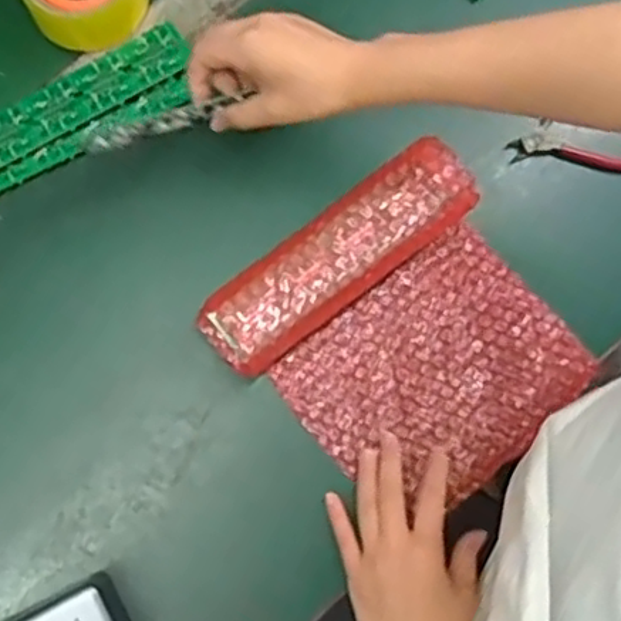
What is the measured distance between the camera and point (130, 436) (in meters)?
0.596

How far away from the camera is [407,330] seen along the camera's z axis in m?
0.621

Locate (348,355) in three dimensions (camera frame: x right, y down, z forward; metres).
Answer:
(0.029, 0.034, 0.615)

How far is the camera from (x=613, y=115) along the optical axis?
1.453 ft

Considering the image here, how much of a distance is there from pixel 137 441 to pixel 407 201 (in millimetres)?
263

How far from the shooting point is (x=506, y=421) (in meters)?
0.615

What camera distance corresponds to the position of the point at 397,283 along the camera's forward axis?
0.626 metres

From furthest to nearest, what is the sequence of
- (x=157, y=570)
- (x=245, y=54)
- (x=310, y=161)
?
(x=310, y=161), (x=157, y=570), (x=245, y=54)

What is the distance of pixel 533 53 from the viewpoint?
0.452m

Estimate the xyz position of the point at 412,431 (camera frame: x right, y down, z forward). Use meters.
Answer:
(0.076, 0.090, 0.609)

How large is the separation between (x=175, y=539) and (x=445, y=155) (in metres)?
0.335

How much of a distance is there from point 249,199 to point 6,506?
11.72 inches

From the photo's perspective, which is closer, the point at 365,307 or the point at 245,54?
the point at 245,54

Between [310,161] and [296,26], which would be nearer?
[296,26]

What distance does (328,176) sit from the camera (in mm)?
650

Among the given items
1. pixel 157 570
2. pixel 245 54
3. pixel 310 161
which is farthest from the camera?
pixel 310 161

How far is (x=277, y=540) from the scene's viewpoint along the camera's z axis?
598mm

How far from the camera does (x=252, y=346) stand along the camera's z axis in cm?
53.8

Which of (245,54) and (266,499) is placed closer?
(245,54)

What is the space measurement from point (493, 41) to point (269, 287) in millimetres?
208

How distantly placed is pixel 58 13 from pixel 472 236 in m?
0.361

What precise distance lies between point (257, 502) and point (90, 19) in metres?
0.392

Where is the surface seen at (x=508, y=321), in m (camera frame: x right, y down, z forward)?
(0.149, 0.009, 0.623)
